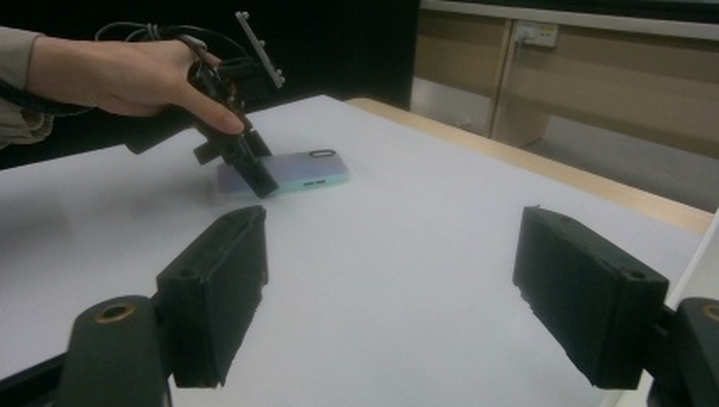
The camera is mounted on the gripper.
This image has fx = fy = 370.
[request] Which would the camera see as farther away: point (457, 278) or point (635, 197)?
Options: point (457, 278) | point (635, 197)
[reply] point (635, 197)
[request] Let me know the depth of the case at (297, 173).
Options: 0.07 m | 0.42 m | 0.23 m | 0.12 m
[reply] 0.42 m
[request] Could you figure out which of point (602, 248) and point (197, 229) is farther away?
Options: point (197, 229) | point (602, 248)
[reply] point (197, 229)
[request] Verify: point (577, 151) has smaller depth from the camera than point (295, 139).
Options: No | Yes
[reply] No
